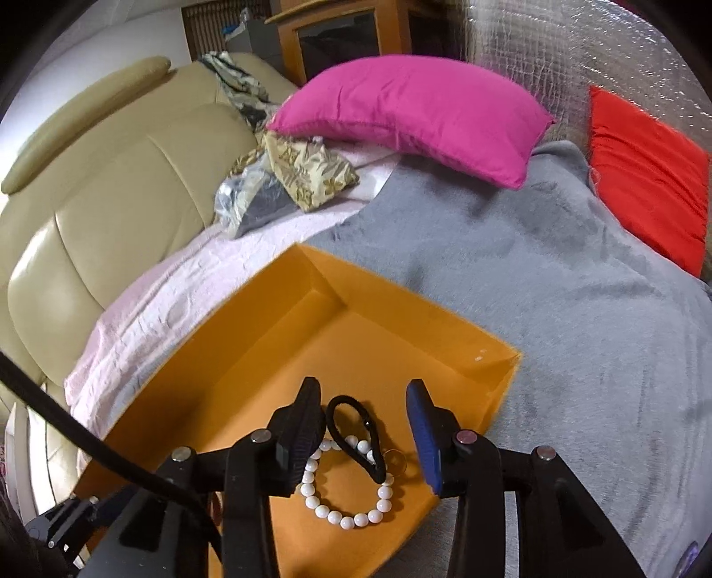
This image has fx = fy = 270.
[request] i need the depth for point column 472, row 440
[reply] ~7.2 centimeters
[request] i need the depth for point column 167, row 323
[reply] ~28.4 centimeters
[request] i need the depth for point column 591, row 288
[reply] ~23.3 centimeters
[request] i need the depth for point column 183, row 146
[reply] ~36.9 centimeters
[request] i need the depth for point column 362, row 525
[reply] ~13.6 centimeters
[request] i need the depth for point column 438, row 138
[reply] ~22.5 centimeters
